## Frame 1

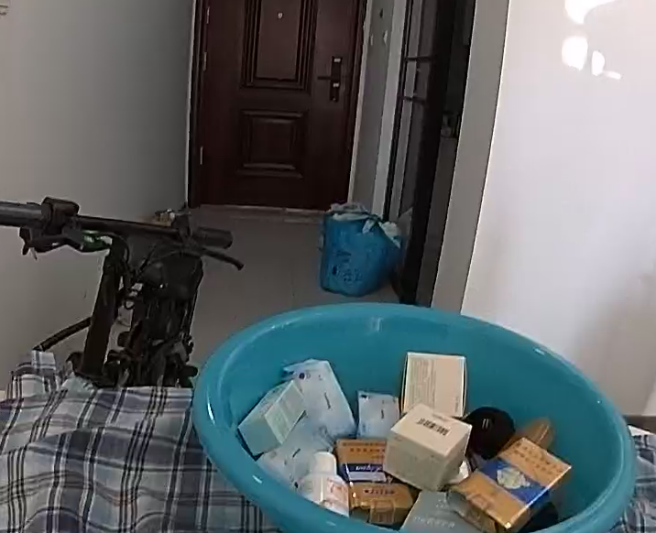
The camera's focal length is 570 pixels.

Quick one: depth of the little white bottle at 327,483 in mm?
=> Approximately 388 mm.
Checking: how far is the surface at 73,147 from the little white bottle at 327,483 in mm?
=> Approximately 1693 mm.
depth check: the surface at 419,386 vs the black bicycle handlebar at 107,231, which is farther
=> The black bicycle handlebar at 107,231.
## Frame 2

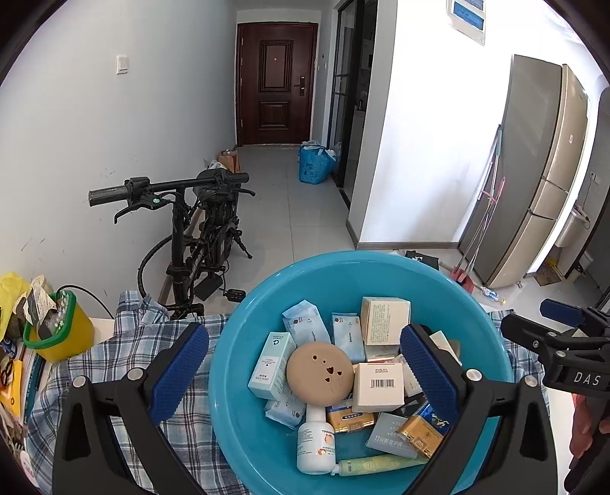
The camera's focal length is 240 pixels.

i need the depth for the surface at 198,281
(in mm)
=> Approximately 1255 mm.
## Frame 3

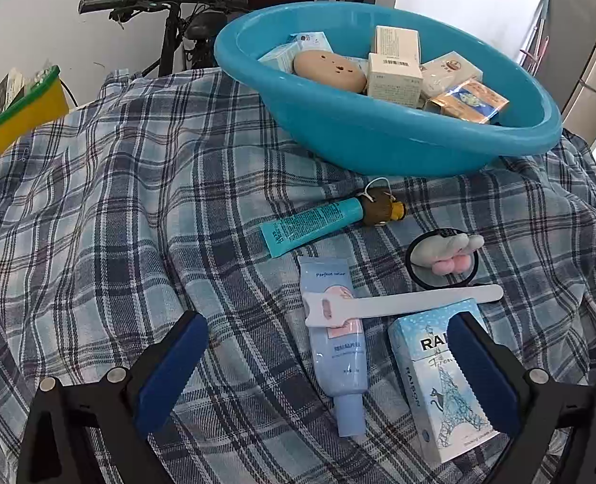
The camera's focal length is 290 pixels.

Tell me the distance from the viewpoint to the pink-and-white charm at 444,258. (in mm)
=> Approximately 166 mm.
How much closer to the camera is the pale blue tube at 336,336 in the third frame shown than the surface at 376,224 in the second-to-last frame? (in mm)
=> 1403 mm.
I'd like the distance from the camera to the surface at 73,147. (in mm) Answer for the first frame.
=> Approximately 1736 mm.
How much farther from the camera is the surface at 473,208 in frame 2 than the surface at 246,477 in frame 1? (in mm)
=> 1182 mm.
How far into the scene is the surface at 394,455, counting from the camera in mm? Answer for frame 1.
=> Approximately 424 mm.
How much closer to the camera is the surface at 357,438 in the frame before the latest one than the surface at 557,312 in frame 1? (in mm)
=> 1517 mm.
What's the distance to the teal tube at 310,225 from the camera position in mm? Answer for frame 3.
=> Approximately 195 mm.
